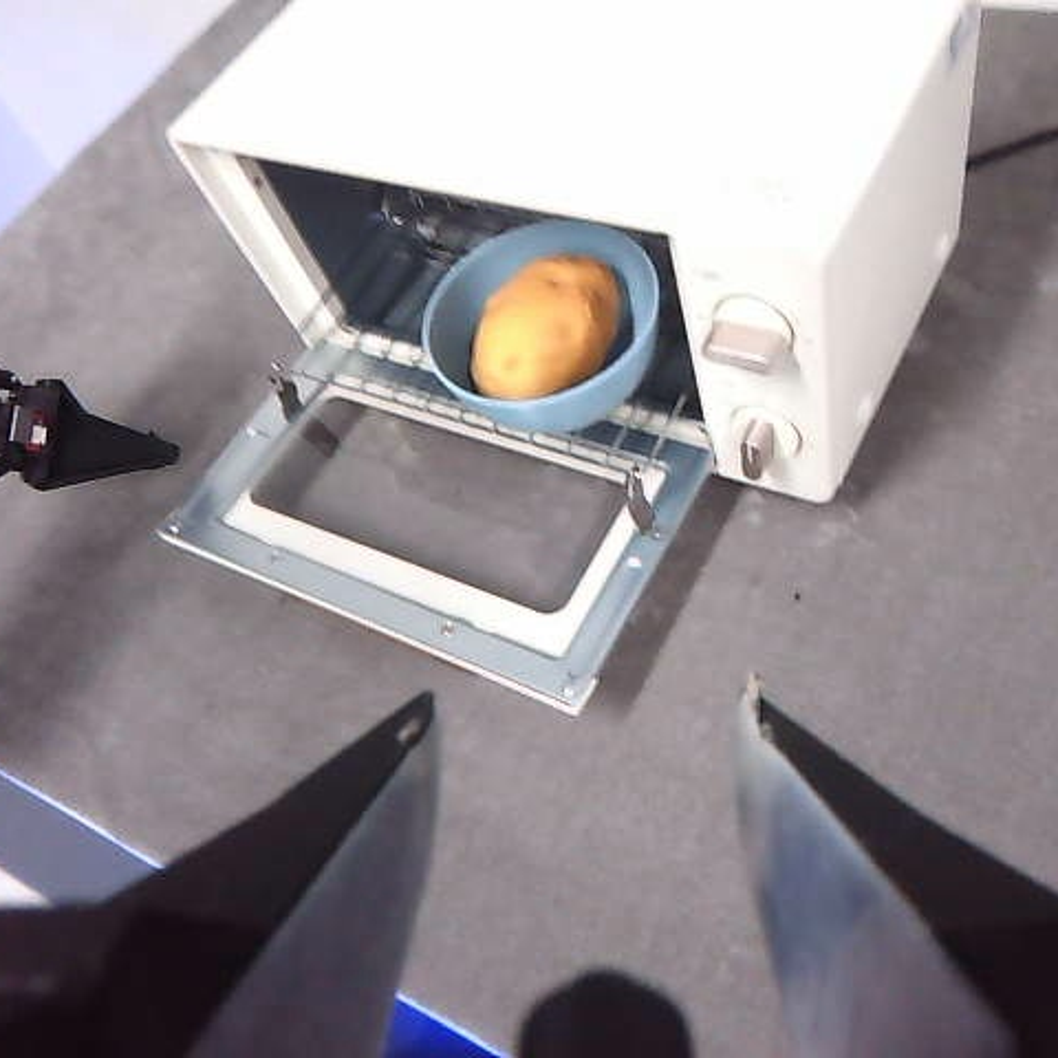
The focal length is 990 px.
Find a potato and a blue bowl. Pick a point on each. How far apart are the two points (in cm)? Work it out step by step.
Potato: at (549, 325), depth ≈ 47.5 cm
Blue bowl: at (461, 296), depth ≈ 51.4 cm
Gap across the image ≈ 5.2 cm
Depth gap = 51.4 - 47.5 = 3.9 cm
Distance = √(gap across the image² + depth gap²) = √(5.2² + 3.9²) = 6.5 cm
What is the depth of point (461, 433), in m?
0.62
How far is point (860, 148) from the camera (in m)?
0.40
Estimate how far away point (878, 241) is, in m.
0.43
